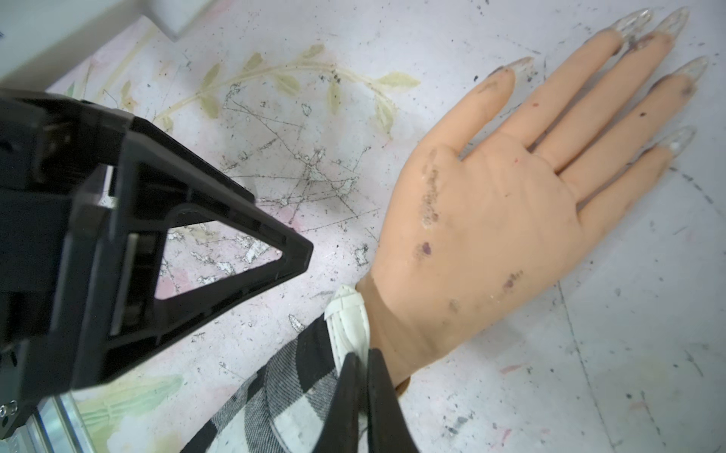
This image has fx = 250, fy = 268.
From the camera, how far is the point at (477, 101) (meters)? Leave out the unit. 0.115
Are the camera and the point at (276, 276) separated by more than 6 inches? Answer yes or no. No.
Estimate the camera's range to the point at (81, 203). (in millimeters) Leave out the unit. 69
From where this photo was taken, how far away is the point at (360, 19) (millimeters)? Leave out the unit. 188
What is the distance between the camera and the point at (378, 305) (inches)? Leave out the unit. 4.4
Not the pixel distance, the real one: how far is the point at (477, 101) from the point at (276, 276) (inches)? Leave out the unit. 4.6
